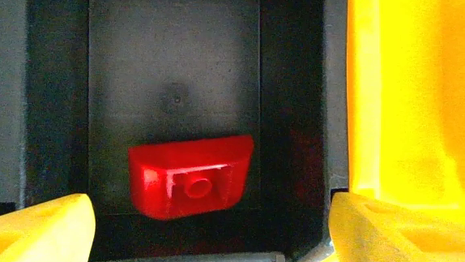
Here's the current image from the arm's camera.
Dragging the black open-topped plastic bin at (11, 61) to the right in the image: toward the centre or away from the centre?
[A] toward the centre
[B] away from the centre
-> A
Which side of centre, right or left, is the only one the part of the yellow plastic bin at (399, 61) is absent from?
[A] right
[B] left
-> B
